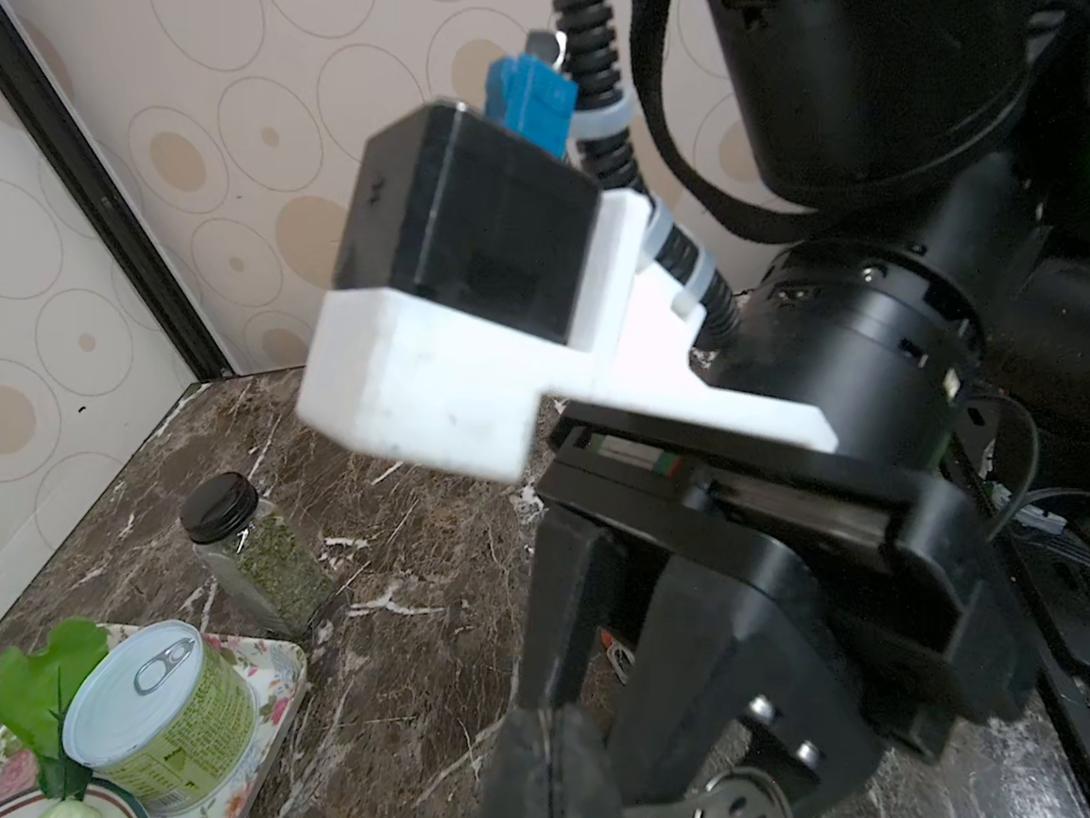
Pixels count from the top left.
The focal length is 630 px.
- closest to lens, the herb jar at (265, 569) or the green can: The green can
- the green can real width: 3.6 inches
- the herb jar at (265, 569) real-world length: 4.3 inches
- the green leaf at (38, 680) depth: 13.0 inches
